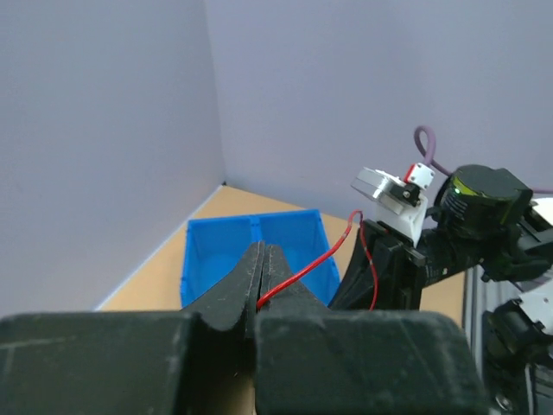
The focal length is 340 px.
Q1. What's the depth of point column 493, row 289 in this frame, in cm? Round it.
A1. About 76 centimeters.

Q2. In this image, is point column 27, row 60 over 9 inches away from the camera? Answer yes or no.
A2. yes

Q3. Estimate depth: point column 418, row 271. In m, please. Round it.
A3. I'd say 0.31 meters.

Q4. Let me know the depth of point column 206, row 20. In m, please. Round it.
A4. About 0.79 meters from the camera.

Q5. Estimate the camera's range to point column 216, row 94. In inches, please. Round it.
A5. Depth: 36 inches.

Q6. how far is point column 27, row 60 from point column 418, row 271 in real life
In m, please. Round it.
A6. Around 0.57 meters, point to point.

